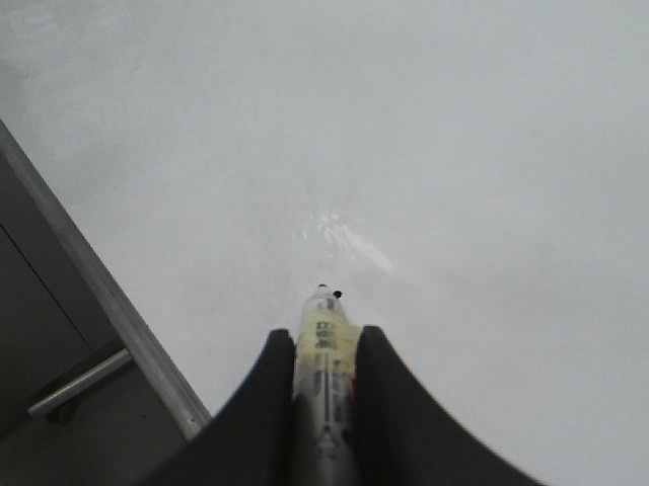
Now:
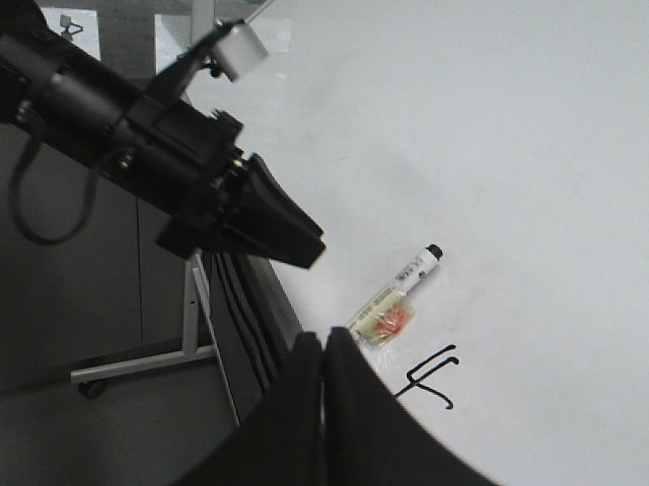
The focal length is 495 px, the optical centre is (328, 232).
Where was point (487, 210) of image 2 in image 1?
[330, 67]
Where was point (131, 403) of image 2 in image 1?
[107, 413]
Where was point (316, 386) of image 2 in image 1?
on the gripper
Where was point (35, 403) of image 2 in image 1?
[9, 452]
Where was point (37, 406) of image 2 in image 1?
[11, 455]
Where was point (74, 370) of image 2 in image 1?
[30, 405]
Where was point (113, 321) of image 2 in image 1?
[43, 345]
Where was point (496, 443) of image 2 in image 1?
hidden
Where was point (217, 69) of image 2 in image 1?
moved
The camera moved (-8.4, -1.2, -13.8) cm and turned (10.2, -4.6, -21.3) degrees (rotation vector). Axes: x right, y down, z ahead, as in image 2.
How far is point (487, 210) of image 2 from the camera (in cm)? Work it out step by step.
Match in image 1: (330, 67)
Lens distortion: small
With the camera's turn undone = (330, 67) rotated by (-10.2, 4.6, 21.3) degrees = (410, 176)
Disparity in x = 410 - 487 = -77 px
Pixels from centre = 410 - 328 = 82 px
Depth = (focal length * move right - pixels from centre * move ahead) / disparity = (495 * (-8.4) - 82 * (-13.8)) / (-77) = (-4158 - (-1131.6)) / (-77) = -3026.4 / (-77) = 39.3 cm
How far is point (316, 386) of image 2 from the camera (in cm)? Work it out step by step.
Match in image 1: it moves with the camera, so can't triangulate
Estimated depth ~ 8.6 cm
